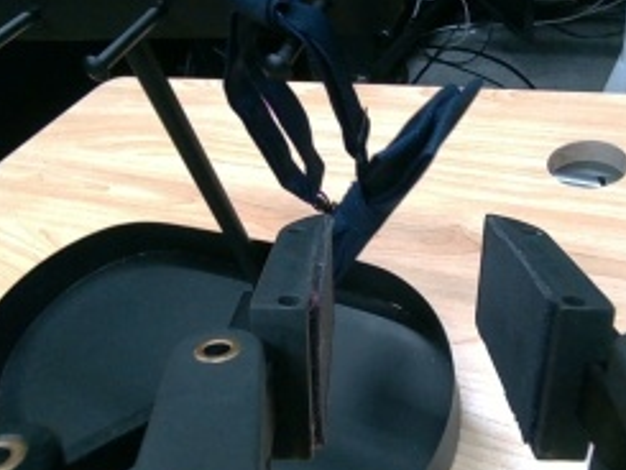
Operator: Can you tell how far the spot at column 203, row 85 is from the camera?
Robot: 59.0 centimeters.
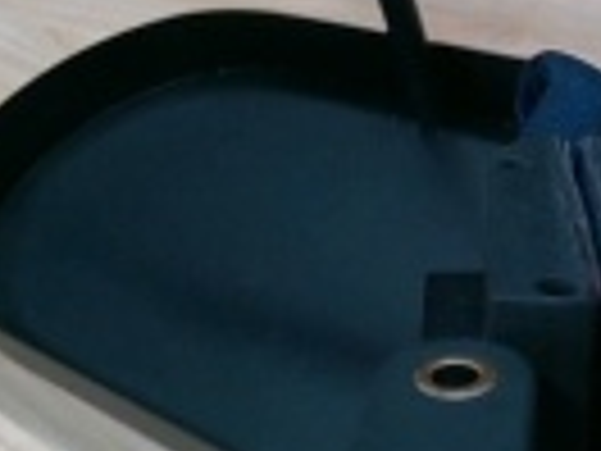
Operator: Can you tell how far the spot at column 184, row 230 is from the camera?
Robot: 35.6 centimeters.
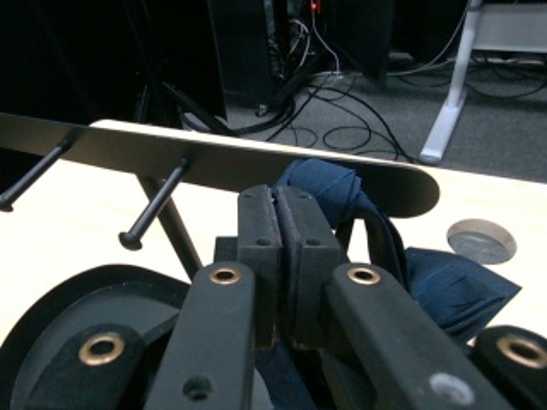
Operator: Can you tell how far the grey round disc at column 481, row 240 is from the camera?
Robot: 33.6 centimeters.
